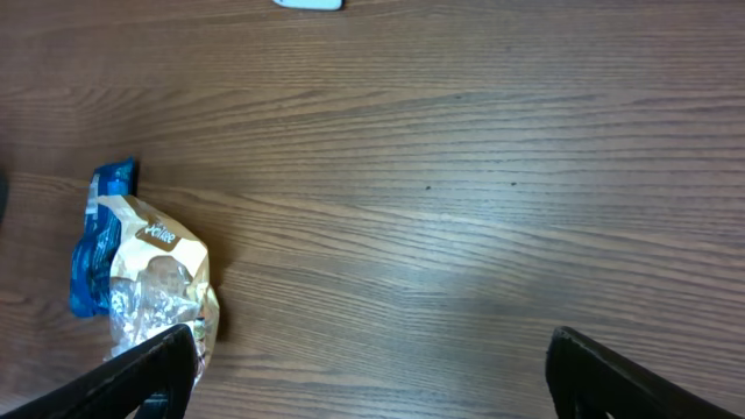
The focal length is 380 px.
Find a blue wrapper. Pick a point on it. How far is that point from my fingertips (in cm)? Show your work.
Where the fingertips would meet: pixel (367, 346), depth ≈ 9.5 cm
Blue wrapper: pixel (112, 182), depth ≈ 44.2 cm
Ahead = object depth - fingertip depth = 44.2 - 9.5 = 34.7 cm
Right of the fingertips ≈ -30.3 cm
Down from the fingertips ≈ -6.5 cm
Total distance = √(ahead² + right² + down²) = √(34.7² + (-30.3)² + (-6.5)²) = 46.5 cm
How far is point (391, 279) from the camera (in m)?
0.366
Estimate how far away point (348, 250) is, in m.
0.381
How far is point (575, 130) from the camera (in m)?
0.335
